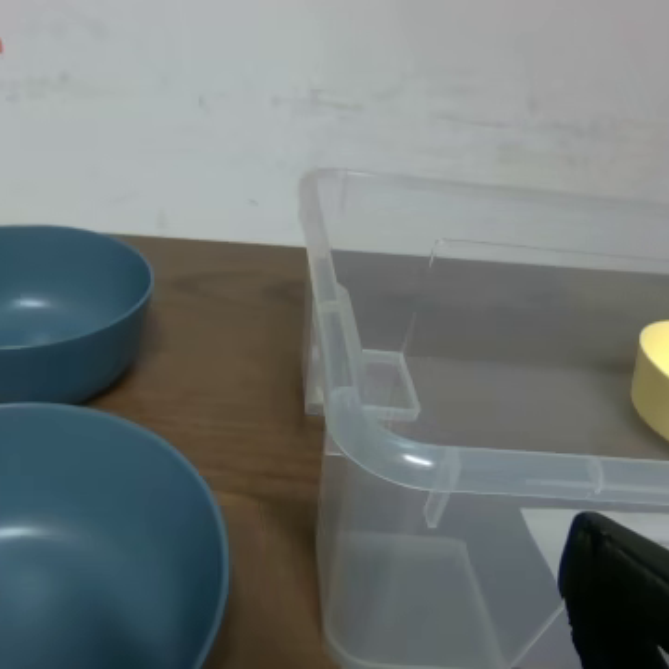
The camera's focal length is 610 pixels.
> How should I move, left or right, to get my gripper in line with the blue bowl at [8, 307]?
left
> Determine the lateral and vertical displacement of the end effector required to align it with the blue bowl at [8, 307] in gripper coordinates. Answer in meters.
0.186 m to the left, 0.103 m down
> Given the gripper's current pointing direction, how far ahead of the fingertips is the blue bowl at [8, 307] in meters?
approximately 0.334 m
